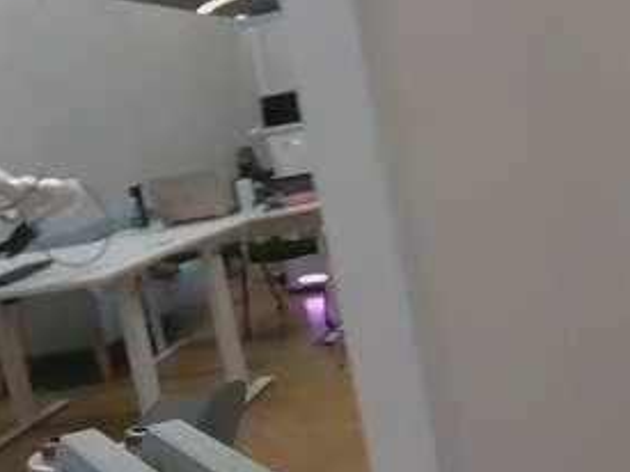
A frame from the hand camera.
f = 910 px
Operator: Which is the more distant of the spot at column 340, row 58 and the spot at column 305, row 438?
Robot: The spot at column 305, row 438.
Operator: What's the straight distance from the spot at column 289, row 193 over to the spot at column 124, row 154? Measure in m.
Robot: ~1.28 m.
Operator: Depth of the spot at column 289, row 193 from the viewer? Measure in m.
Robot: ~5.07 m.
